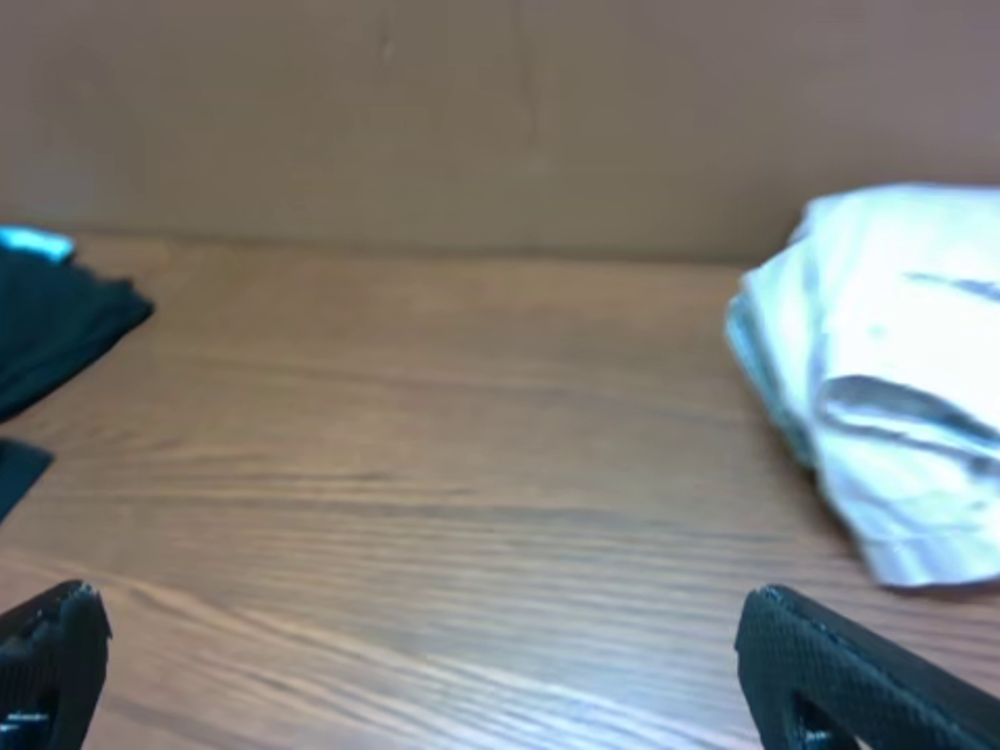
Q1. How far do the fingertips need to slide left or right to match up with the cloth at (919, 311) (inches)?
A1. 11.5 in to the right or so.

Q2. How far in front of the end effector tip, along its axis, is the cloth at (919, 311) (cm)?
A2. 30.6 cm more.

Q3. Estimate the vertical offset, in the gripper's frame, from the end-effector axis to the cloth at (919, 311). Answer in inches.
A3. It's 2.4 in down in the gripper's frame.

